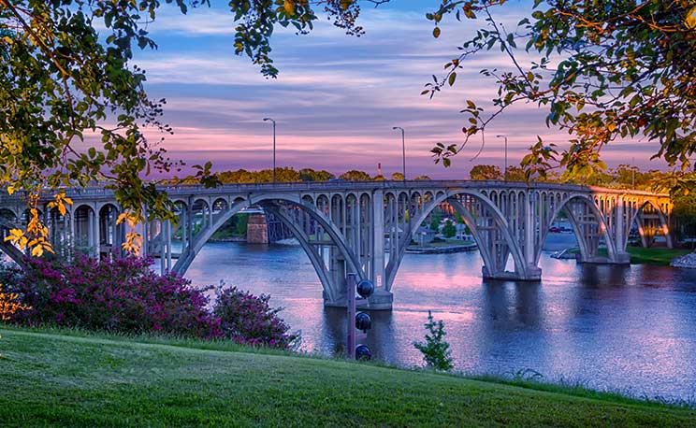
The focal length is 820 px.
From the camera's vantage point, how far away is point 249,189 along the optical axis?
39938mm

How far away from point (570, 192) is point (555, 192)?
445 centimetres

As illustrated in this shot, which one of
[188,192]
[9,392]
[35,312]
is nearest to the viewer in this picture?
[9,392]

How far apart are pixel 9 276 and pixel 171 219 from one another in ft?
48.2

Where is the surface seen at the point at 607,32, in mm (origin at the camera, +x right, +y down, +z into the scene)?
(2378, -1667, 7523)

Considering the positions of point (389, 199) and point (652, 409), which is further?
point (389, 199)

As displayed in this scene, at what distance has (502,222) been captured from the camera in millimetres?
65188

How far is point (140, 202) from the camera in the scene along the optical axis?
23.0 feet

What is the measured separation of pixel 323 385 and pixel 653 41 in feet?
18.3

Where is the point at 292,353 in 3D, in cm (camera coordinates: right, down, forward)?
(-111, 280, 1645)

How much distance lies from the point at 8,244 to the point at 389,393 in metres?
19.5

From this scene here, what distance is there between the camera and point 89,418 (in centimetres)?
777

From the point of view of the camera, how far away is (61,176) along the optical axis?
7.53 metres

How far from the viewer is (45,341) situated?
1295 cm

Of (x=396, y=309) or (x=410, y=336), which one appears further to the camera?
(x=396, y=309)

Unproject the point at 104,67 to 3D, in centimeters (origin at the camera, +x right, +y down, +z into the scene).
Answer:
(-212, -127, 714)

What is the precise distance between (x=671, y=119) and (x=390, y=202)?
45.0 meters

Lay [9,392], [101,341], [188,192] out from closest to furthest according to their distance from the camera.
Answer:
[9,392] < [101,341] < [188,192]

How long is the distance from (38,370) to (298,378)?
3251 mm

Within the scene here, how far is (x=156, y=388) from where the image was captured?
936cm

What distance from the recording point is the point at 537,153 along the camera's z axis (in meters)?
6.55

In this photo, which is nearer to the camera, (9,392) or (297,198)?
(9,392)

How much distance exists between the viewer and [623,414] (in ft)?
32.2
